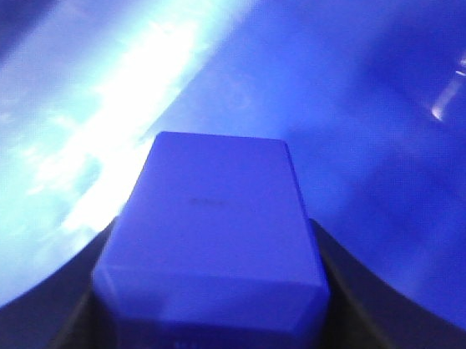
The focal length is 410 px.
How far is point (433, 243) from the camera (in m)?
0.231
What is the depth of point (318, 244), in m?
0.100
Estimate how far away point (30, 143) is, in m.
0.256
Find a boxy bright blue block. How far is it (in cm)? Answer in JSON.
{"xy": [209, 271], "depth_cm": 8.0}
